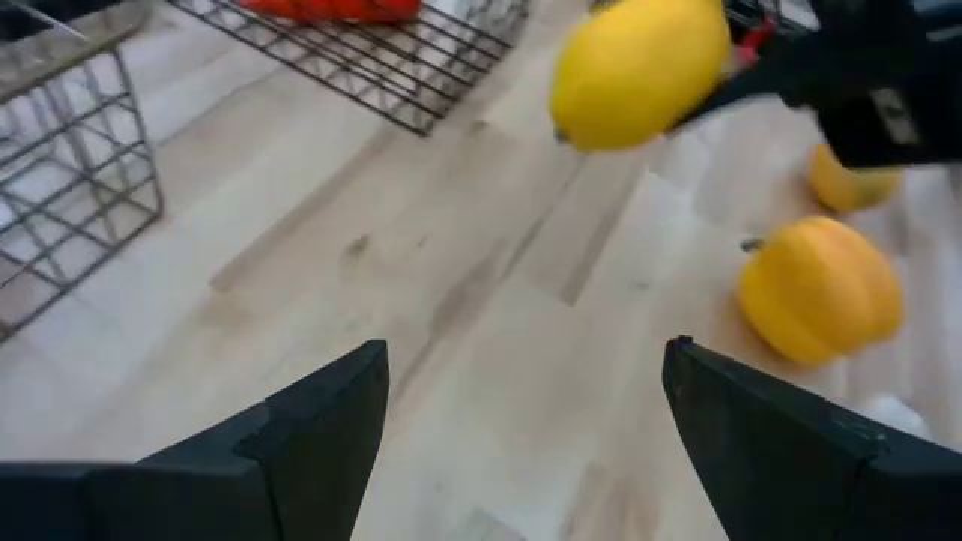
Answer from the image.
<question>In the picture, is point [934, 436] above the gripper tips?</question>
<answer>No.</answer>
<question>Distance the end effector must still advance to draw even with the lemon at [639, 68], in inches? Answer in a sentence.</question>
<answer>Projected onto the approach axis, the distance from the fingertips to the lemon at [639, 68] comes to 2.7 inches.</answer>
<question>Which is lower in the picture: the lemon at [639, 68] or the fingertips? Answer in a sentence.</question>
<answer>In the picture, the fingertips appear lower than the lemon at [639, 68].</answer>
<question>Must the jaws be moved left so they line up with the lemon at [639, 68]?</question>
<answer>No</answer>
